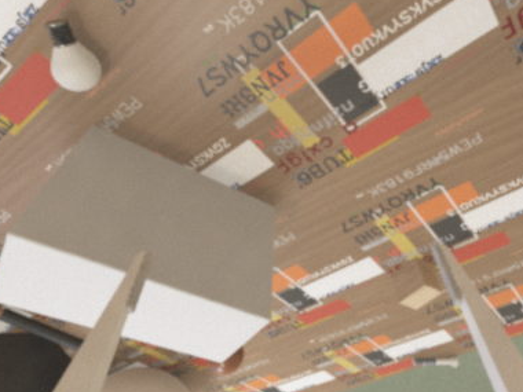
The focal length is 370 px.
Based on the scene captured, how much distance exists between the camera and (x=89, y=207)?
21.6 cm

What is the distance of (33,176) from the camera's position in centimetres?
29.2

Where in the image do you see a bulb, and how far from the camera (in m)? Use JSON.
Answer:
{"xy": [72, 58], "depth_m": 0.203}

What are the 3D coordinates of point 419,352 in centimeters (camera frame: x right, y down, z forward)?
(19.5, 18.9, 46.1)

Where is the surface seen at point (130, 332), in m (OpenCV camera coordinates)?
(-0.079, 0.082, 0.246)

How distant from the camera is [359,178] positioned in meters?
0.276

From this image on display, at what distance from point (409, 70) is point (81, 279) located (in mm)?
221

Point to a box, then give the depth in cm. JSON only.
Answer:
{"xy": [131, 216], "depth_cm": 22.6}

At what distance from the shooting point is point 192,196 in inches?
10.29

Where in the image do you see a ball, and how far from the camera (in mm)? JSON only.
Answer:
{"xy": [228, 363], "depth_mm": 415}

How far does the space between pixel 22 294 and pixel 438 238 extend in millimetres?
302

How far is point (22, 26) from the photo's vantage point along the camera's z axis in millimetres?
213

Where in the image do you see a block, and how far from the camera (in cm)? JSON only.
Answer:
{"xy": [416, 284], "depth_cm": 32.3}

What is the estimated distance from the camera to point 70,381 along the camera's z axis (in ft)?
0.365

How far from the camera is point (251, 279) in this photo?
0.242 metres

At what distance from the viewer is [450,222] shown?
303 millimetres

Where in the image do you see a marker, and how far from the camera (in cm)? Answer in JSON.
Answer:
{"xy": [35, 327], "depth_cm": 43.0}

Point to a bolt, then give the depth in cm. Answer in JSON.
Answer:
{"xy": [437, 360], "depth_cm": 45.6}
